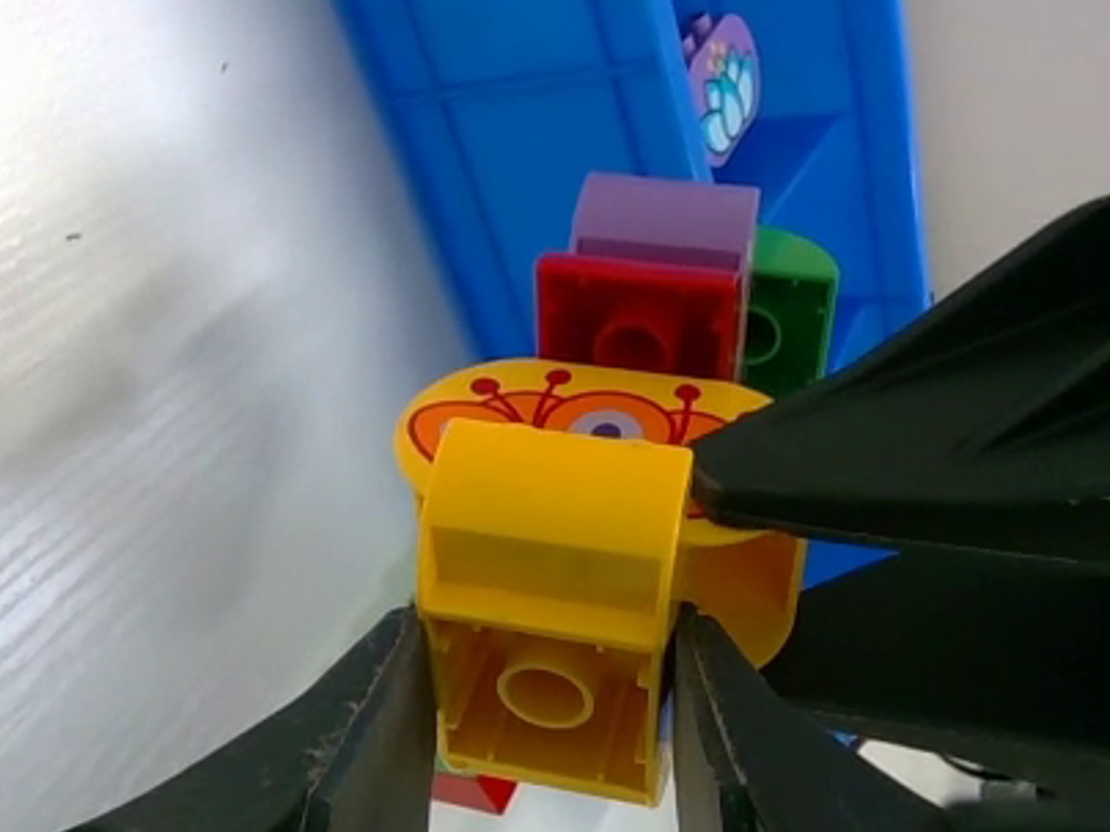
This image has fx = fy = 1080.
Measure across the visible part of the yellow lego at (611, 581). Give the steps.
True size ≈ 6.8 cm
Opposite edges: (581, 367), (643, 802)
Size in the image = √((643 − 581)² + (802 − 367)²) = 439 px
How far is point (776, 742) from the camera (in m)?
0.095
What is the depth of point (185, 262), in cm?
22.5
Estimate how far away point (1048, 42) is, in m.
0.643
